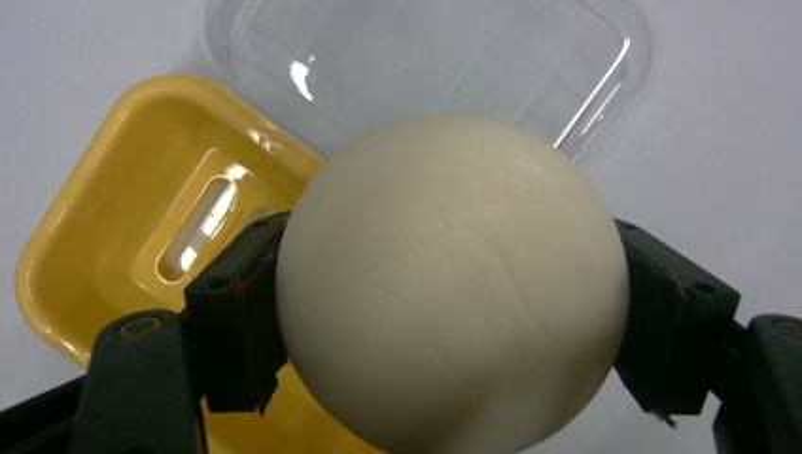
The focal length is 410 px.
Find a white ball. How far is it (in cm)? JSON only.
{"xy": [453, 296], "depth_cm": 6.6}
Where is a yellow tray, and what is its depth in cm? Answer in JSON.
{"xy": [190, 165], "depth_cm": 14.0}
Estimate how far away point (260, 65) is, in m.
0.15
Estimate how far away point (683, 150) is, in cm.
14.7
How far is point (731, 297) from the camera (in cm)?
6.3
